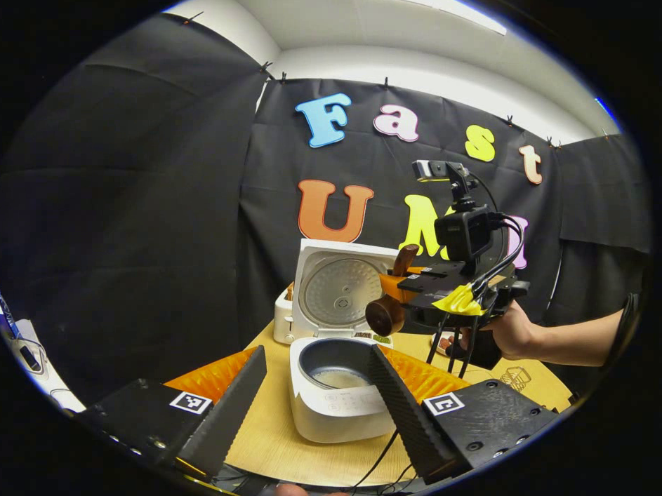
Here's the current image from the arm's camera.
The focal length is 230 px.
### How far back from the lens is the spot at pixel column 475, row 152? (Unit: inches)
31.5 in

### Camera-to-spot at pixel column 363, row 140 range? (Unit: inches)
33.8 in

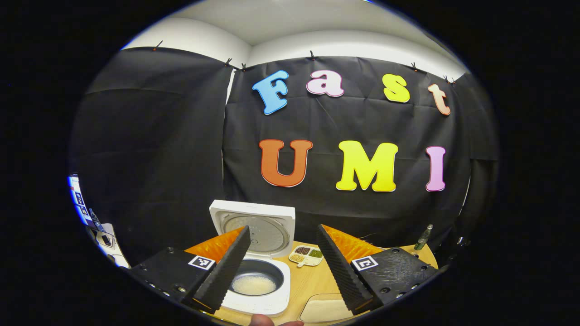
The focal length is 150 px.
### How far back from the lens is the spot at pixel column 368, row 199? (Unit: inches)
25.6 in

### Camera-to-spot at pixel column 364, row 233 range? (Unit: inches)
25.3 in

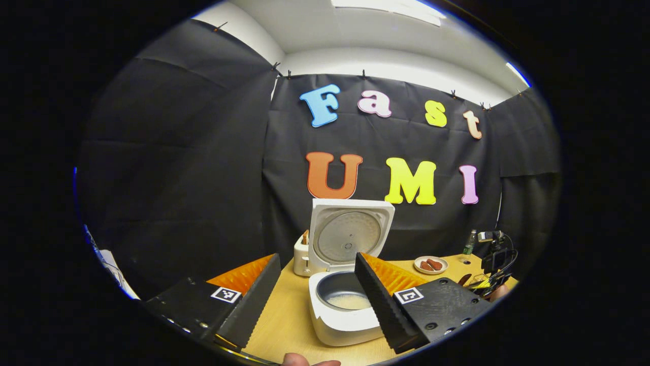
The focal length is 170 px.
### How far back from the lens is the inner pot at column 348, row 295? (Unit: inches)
15.5 in

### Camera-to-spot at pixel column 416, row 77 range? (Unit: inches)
32.9 in

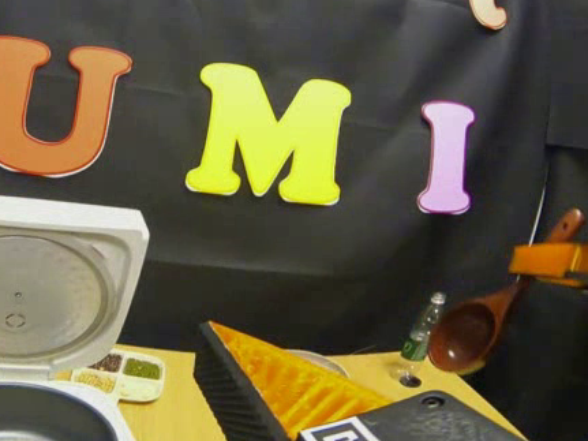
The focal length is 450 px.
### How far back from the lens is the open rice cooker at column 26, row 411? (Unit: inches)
15.7 in

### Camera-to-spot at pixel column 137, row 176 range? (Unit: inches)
30.5 in

